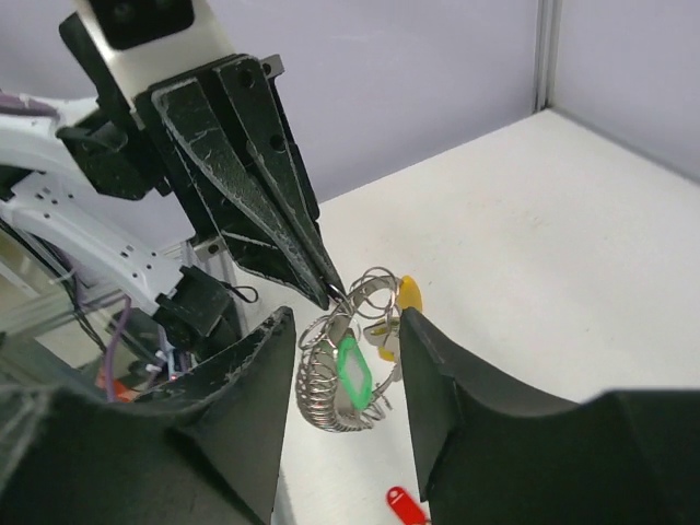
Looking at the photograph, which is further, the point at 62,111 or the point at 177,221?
the point at 177,221

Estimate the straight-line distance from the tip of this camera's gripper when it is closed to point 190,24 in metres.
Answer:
0.153

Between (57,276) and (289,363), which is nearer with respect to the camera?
(289,363)

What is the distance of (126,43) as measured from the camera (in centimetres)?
18.4

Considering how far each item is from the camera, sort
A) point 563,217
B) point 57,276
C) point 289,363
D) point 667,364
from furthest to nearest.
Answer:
point 57,276 > point 563,217 > point 667,364 > point 289,363

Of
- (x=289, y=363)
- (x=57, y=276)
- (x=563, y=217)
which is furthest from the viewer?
(x=57, y=276)

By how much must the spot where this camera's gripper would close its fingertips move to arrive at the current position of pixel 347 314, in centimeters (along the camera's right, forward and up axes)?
(-0.1, 4.7, -0.5)

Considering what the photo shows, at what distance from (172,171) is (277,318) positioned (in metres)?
0.123

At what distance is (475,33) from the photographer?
0.779 meters

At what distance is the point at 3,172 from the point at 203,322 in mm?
256

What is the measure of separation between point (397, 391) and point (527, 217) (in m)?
0.354

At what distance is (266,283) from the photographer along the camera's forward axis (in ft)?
2.293

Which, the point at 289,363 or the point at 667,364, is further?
the point at 667,364

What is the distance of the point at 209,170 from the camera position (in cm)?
19.4

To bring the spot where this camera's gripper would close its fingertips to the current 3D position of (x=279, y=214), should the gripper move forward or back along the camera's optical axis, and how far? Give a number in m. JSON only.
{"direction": "forward", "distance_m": 0.048}

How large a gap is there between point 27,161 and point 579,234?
2.189 ft

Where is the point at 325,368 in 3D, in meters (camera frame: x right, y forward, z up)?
(-0.012, 0.201, -0.048)

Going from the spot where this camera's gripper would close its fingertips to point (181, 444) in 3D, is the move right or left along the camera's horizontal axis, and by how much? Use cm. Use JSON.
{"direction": "left", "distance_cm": 1.8}

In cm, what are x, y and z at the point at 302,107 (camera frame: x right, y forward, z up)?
(-8.8, 75.6, 28.1)

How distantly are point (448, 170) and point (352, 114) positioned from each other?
0.209 metres

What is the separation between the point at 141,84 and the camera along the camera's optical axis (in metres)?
0.194

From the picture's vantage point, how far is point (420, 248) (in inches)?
26.51

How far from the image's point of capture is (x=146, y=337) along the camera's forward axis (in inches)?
30.30

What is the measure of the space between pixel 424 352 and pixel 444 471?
28mm

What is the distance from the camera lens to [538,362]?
1.629 ft

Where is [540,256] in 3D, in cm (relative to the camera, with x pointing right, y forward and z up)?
(27.1, 60.7, 1.3)

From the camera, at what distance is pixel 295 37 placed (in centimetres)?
68.1
